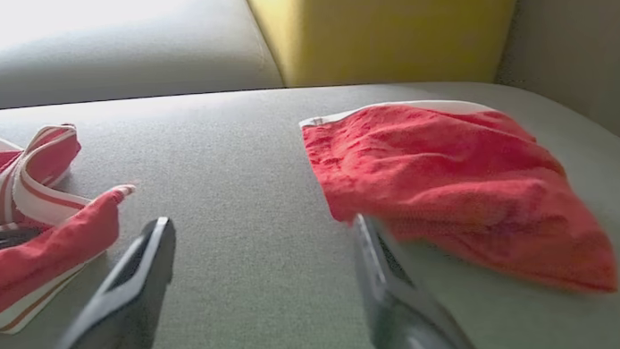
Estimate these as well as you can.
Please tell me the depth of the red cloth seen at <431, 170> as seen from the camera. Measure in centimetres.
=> ~27.4cm
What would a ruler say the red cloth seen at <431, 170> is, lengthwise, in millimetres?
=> ~191mm
